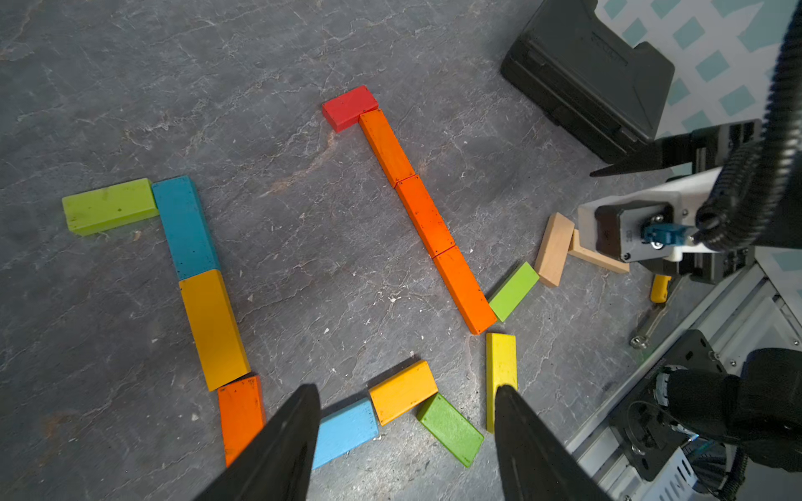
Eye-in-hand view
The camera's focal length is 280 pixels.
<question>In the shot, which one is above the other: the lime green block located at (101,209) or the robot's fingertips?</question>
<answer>The lime green block located at (101,209)</answer>
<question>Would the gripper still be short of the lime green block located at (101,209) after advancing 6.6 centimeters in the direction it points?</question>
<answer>Yes</answer>
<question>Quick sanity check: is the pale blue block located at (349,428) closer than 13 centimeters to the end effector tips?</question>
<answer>No</answer>
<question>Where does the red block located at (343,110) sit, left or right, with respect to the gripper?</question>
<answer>left</answer>
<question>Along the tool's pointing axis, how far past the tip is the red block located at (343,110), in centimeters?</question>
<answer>29.2</answer>
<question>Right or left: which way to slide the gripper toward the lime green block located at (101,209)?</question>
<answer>left</answer>
